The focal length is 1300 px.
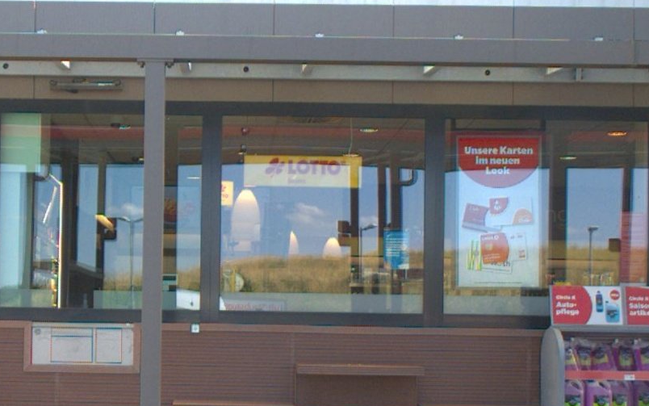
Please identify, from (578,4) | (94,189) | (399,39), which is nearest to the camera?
(399,39)

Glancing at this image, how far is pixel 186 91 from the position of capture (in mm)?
10872

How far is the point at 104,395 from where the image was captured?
10613 mm

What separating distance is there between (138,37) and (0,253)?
206 centimetres

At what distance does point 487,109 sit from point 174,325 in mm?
3109

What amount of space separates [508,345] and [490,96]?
6.50ft

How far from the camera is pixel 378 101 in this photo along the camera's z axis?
11017mm

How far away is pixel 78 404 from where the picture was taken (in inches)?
416

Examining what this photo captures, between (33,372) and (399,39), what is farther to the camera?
(33,372)

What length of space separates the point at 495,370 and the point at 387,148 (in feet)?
14.5

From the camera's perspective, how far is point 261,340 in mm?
10743

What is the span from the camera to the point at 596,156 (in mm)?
15446

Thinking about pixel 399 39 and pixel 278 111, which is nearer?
pixel 399 39

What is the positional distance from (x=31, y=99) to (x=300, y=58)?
8.73 feet

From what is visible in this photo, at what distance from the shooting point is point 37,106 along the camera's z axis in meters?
10.8

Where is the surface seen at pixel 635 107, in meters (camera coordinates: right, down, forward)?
(2.56, -0.74, 11.16)

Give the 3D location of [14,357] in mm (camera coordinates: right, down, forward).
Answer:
(-2566, 1219, 10567)

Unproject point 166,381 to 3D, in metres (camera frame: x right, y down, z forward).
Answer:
(-1.11, 1.20, 9.14)

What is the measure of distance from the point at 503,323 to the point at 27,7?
467cm

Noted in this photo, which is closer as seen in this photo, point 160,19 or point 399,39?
point 399,39

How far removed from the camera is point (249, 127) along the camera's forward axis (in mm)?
13125

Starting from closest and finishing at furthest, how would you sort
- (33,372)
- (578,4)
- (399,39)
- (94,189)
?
1. (399,39)
2. (33,372)
3. (578,4)
4. (94,189)

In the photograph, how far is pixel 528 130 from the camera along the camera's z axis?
1341 centimetres
